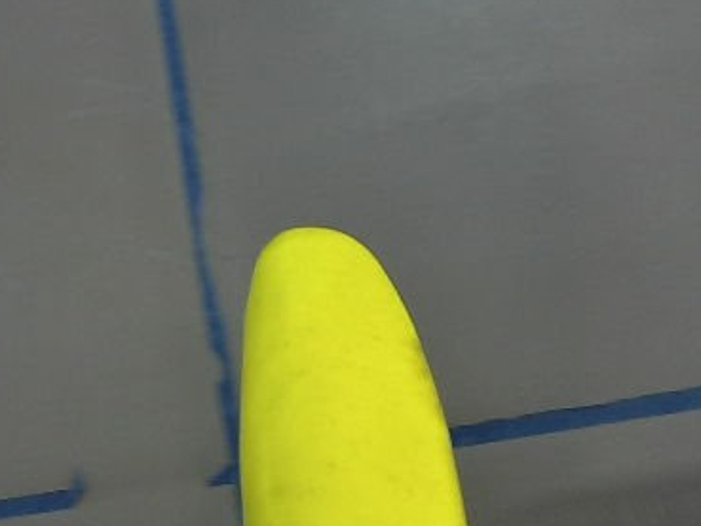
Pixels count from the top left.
Tell me the distance from the viewpoint to the spot at (170, 75).
(a) 47.0 centimeters
(b) 30.7 centimeters
(c) 71.9 centimeters
(d) 20.0 centimeters
Answer: a
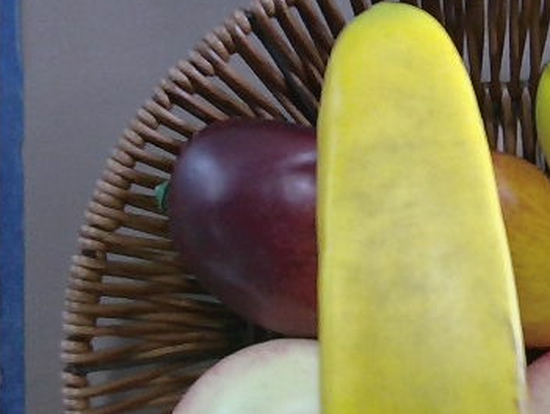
Tell me the distance from the viewpoint to the spot at (544, 91).
(a) 30.0 centimeters
(b) 19.0 centimeters
Answer: b
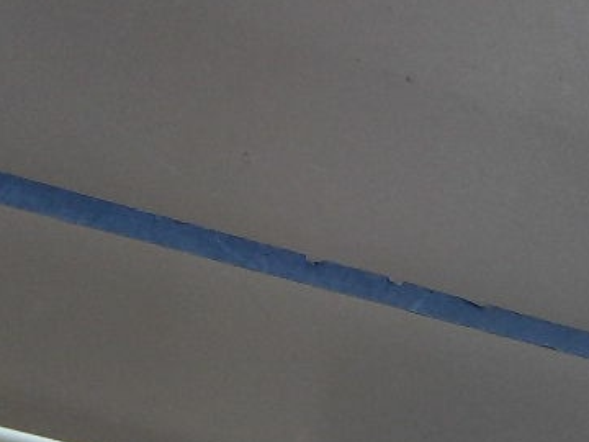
Tell me the distance from the viewpoint to the spot at (58, 174).
(a) 24.4 centimeters
(b) 11.3 centimeters
Answer: a
